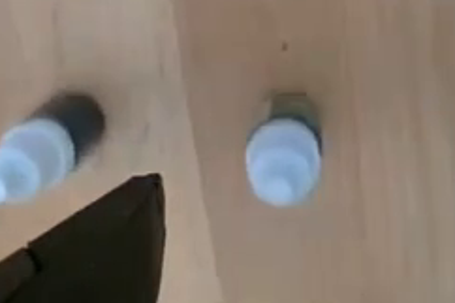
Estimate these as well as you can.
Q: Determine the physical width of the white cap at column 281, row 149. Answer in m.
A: roughly 0.016 metres
